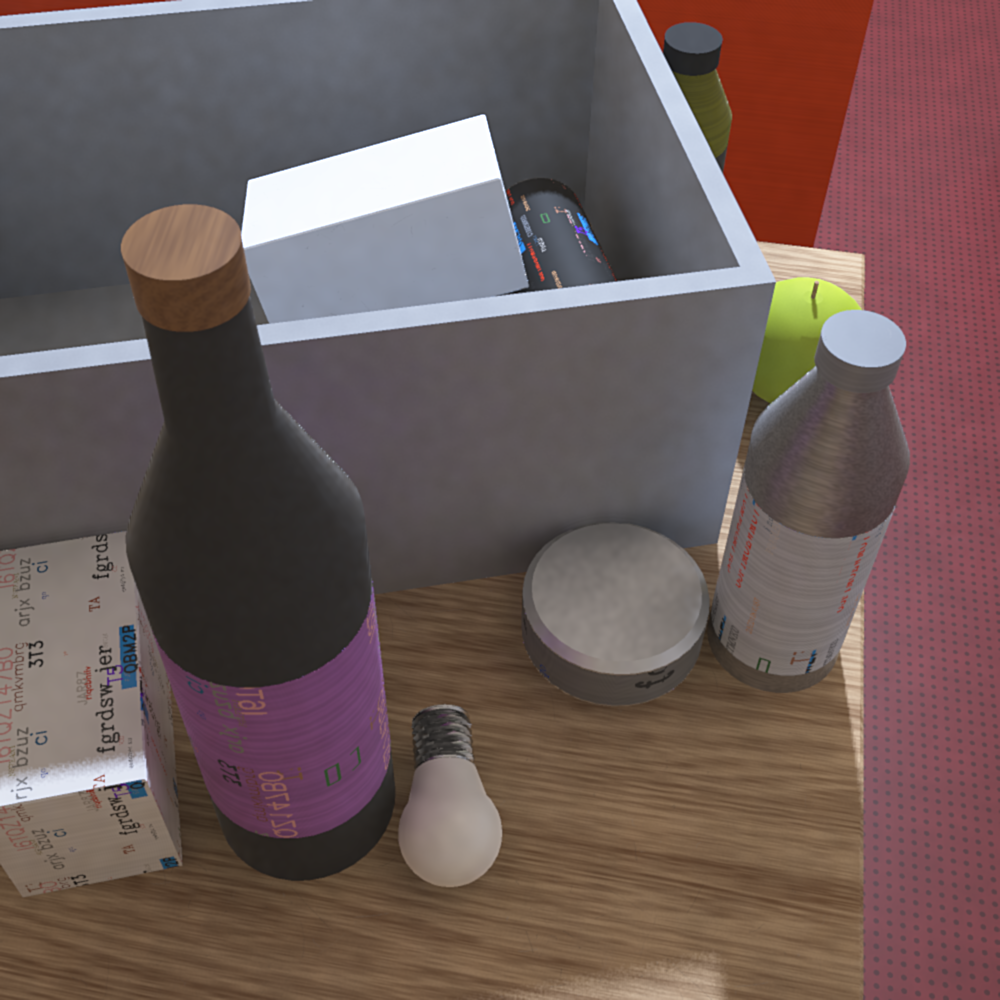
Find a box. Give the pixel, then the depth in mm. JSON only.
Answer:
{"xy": [384, 228], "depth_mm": 584}

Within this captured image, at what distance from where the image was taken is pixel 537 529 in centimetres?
61.2

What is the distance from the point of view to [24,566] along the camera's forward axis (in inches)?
21.32

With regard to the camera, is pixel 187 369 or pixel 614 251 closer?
pixel 187 369

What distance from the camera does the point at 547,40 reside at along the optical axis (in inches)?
27.41

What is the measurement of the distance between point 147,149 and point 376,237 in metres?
0.190

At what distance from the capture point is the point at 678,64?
67.2 centimetres

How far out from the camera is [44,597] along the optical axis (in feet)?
1.744

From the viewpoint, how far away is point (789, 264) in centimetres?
78.7

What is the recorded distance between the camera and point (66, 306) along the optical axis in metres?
0.753

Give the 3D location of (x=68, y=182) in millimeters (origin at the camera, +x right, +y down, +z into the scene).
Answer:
(-236, -173, 706)

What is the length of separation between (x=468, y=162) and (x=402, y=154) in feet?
0.139

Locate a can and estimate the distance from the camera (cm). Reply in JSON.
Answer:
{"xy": [614, 613], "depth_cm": 57.8}

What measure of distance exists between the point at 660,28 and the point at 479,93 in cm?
41.5

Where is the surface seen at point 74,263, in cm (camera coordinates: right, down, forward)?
(-24.6, -13.7, 74.7)

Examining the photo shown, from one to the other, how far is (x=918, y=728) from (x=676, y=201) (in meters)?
1.102

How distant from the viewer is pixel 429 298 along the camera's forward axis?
608 mm

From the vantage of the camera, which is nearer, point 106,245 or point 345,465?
point 345,465

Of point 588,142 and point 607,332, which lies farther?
point 588,142
